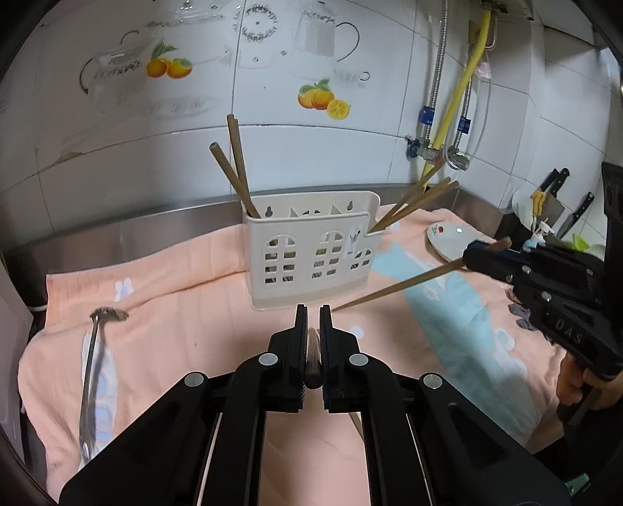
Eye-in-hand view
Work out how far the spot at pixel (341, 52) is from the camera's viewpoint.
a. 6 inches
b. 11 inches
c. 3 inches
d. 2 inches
b
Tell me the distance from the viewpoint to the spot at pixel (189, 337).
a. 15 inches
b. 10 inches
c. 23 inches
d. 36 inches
b
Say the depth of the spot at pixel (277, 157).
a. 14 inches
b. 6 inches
a
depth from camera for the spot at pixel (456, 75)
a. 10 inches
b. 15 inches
b
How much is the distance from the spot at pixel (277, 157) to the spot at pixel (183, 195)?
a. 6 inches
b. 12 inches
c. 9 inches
a
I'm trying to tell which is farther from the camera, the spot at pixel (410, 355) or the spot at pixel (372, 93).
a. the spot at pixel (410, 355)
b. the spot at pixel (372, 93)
b
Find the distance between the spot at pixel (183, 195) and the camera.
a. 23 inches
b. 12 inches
b
